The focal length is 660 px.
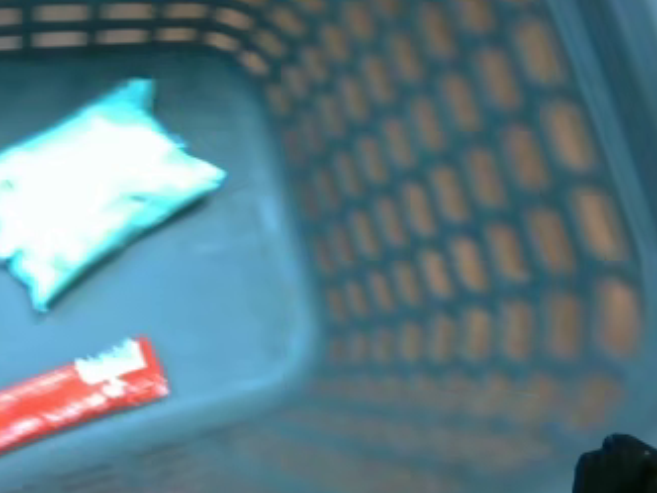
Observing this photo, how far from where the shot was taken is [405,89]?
31.6 cm

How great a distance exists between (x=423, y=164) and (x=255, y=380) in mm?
162

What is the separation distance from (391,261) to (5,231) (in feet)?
0.656

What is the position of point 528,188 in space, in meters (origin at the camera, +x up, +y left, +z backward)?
(0.023, -0.079, -0.267)

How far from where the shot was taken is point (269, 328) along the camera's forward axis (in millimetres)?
397

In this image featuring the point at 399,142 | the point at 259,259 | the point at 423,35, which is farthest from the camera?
the point at 259,259

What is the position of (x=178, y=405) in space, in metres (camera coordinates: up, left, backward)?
(-0.088, 0.083, -0.359)

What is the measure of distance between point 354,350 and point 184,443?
0.346ft

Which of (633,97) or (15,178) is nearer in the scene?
(633,97)

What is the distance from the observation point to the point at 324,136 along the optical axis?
1.236 feet

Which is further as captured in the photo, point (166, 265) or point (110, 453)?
point (166, 265)

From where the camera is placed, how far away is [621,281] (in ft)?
0.776

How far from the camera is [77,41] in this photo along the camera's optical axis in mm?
363

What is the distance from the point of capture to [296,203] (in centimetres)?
41.1

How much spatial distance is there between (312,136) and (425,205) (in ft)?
0.325

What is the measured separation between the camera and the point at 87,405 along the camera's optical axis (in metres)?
0.332

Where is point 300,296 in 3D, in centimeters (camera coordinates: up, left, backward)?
(-3.1, 1.8, -40.7)

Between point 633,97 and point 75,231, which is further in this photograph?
point 75,231

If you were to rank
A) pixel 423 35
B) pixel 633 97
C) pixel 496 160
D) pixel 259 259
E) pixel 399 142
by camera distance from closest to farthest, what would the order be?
pixel 633 97, pixel 496 160, pixel 423 35, pixel 399 142, pixel 259 259

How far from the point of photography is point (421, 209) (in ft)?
1.053

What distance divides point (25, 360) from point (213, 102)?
7.52 inches

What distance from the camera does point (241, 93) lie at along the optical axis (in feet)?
1.366

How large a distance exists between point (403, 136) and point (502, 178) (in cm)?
6.4
